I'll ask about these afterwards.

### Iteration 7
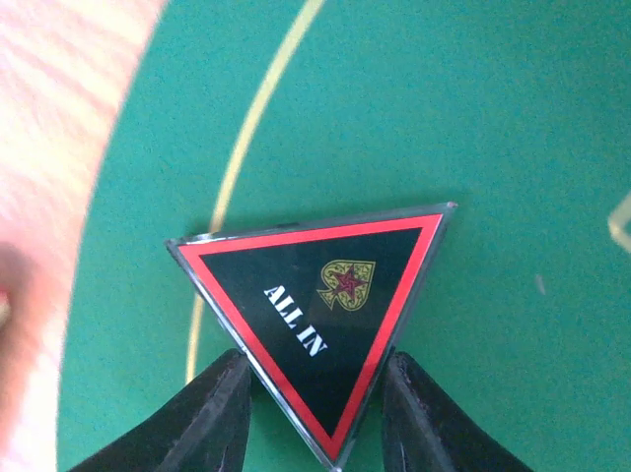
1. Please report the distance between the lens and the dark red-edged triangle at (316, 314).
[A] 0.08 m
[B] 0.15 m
A
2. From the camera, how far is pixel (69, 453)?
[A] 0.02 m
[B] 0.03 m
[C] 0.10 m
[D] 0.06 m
C
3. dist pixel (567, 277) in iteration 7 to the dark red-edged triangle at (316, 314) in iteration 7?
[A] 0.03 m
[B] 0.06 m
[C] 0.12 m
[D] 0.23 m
B
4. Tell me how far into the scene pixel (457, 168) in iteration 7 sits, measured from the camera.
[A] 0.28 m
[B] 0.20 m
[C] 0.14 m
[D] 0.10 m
D

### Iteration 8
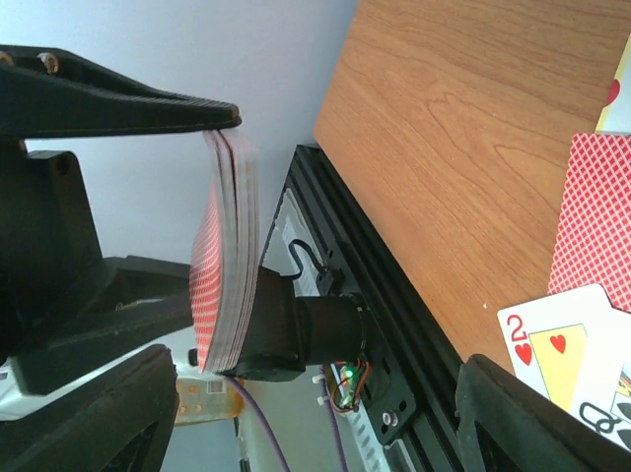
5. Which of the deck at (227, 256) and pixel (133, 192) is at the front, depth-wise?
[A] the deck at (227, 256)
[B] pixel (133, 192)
A
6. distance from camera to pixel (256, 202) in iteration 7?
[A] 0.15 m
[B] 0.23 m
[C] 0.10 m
C
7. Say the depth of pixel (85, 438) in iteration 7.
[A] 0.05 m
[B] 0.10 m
B
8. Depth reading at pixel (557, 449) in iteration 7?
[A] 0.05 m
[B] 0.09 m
B
